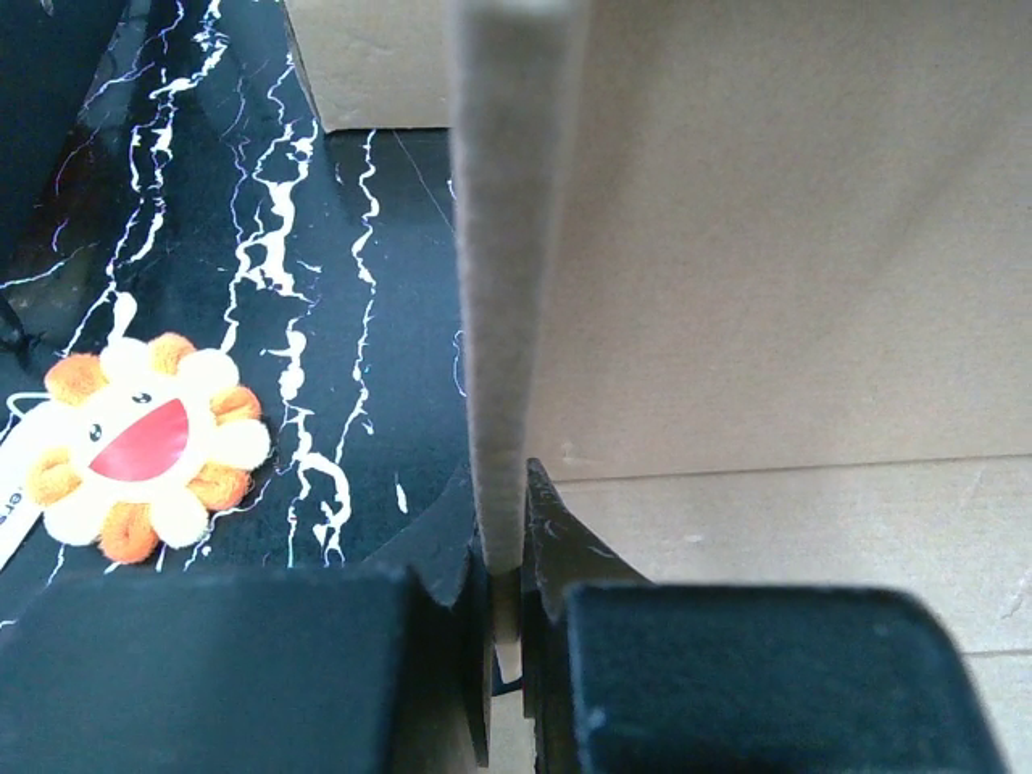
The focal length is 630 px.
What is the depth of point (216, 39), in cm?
32.2
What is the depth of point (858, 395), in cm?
17.2
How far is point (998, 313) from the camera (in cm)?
14.9
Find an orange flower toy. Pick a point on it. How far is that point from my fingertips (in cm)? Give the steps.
Where the fingertips would meet: at (510, 474), depth ≈ 14.9 cm
Orange flower toy: at (163, 439), depth ≈ 18.9 cm
Ahead = object depth - fingertip depth = 18.9 - 14.9 = 4.0 cm
Right of the fingertips ≈ -10.6 cm
Down from the fingertips ≈ -0.5 cm
Total distance = √(ahead² + right² + down²) = √(4.0² + (-10.6)² + (-0.5)²) = 11.3 cm
